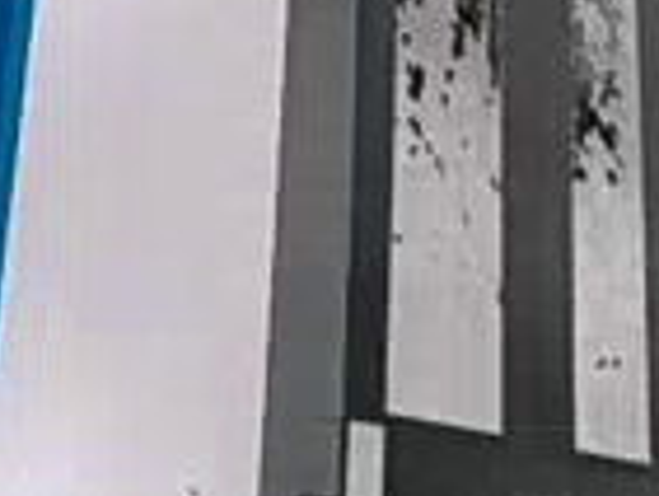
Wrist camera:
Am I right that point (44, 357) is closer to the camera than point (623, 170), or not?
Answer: yes
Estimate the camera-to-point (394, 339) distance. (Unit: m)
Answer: around 1.84 metres
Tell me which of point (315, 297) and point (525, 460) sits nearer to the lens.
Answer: point (315, 297)
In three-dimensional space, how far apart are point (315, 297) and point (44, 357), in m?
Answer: around 1.38 metres
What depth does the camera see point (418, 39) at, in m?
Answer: around 2.03 metres
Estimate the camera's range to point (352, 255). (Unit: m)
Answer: around 1.77 metres
